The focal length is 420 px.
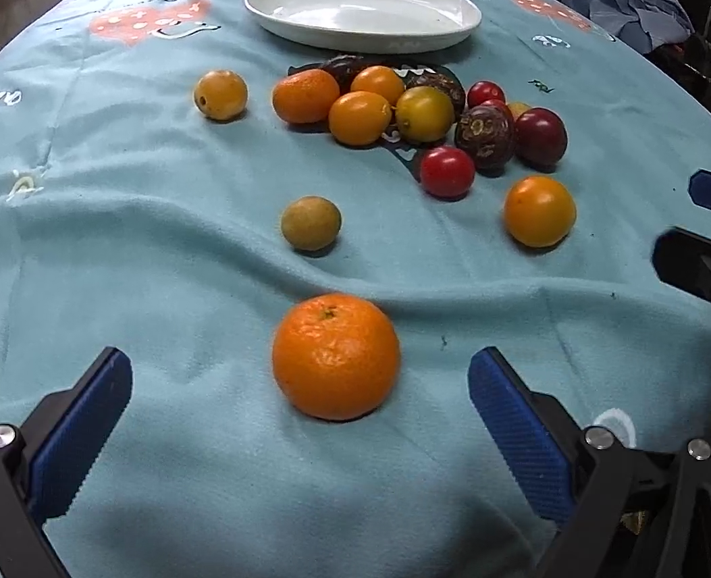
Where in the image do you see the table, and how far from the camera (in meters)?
(136, 154), 0.233 meters

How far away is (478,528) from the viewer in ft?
0.39

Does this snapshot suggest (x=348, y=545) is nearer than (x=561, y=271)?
Yes

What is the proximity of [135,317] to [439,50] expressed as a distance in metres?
0.36

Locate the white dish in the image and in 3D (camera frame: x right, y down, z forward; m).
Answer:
(361,12), at (0.016, -0.313, 0.400)

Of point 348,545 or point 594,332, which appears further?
point 594,332

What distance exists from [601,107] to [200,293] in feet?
1.24

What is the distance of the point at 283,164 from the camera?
23.6 cm

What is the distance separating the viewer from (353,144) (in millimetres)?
246

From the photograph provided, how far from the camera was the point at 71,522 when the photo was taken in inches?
4.16

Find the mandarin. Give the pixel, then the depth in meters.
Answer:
(335,356), 0.132 meters

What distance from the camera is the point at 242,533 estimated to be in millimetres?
115

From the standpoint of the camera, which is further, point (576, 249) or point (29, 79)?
point (29, 79)

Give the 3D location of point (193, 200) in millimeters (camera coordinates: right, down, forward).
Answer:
(-90, -48, 214)

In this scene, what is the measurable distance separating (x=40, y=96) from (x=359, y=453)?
39.2 cm

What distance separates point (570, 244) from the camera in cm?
21.2

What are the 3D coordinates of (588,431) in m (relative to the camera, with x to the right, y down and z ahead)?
(0.051, 0.032, 0.076)

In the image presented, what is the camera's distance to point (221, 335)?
0.556 ft

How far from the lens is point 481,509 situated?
0.398ft

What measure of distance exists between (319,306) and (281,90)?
0.545 ft
